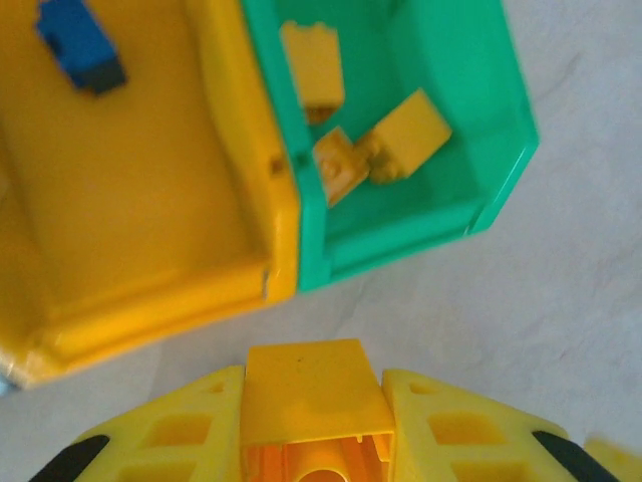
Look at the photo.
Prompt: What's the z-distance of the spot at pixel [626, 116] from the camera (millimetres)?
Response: Roughly 304 millimetres from the viewpoint.

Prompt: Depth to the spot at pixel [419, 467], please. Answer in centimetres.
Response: The spot at pixel [419, 467] sits about 5.6 centimetres away.

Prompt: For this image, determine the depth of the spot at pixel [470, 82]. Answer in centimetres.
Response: Somewhere near 19.8 centimetres.

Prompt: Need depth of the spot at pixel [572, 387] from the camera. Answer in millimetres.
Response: It's about 283 millimetres away.

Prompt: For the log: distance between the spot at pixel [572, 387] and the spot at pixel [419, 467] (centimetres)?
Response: approx 29.4 centimetres

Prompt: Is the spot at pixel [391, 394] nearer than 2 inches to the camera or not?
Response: no

